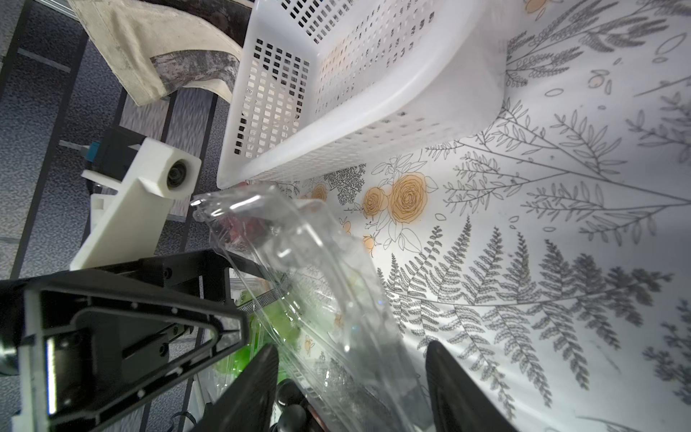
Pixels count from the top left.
How far off are the gripper fingertips from the white basket at 365,77, in centimeters? Format: JSON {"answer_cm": 26.9}
